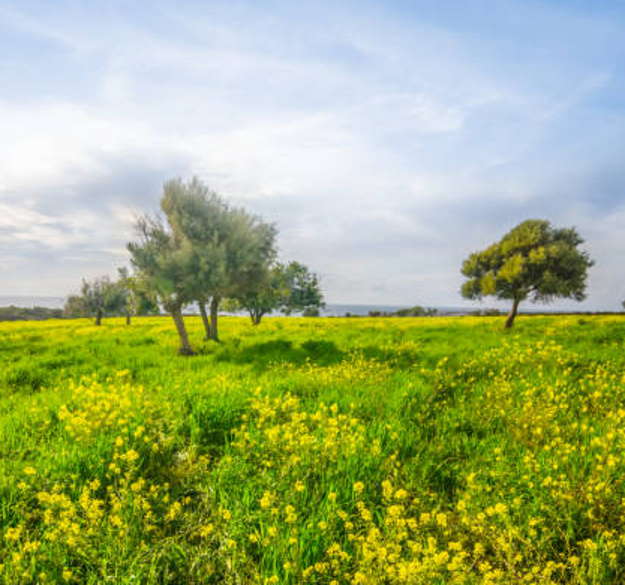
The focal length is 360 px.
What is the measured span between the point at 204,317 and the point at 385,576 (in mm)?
19478

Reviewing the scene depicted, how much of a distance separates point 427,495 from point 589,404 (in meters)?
5.46

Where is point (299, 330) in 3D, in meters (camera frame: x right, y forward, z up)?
(-1.26, 26.47, -2.72)

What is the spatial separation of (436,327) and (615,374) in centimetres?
1861

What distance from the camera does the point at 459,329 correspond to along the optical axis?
90.4ft

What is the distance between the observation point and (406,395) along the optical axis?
7.75m

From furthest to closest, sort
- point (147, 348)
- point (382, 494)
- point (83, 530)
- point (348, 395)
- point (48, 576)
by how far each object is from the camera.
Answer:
point (147, 348) > point (348, 395) > point (382, 494) > point (83, 530) > point (48, 576)

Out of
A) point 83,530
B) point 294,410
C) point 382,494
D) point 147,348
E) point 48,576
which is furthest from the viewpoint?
point 147,348

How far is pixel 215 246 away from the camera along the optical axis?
720 inches

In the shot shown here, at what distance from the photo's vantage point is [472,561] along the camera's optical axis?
12.2ft

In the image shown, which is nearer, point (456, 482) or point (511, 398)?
point (456, 482)

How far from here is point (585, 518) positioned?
14.2 ft

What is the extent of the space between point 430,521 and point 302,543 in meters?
1.44

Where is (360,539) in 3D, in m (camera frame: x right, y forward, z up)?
(0.38, 3.46, -2.19)

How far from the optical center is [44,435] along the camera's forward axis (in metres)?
5.37

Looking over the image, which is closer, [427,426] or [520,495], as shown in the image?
[520,495]

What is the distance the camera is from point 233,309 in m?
28.7

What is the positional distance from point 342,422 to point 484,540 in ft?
8.63

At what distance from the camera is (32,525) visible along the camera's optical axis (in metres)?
3.52

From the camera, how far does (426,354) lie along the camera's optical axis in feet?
47.0

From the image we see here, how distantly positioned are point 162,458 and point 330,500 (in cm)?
249

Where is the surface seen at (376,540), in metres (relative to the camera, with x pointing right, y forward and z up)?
(0.50, 3.28, -2.08)

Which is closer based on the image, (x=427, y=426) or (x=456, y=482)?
(x=456, y=482)
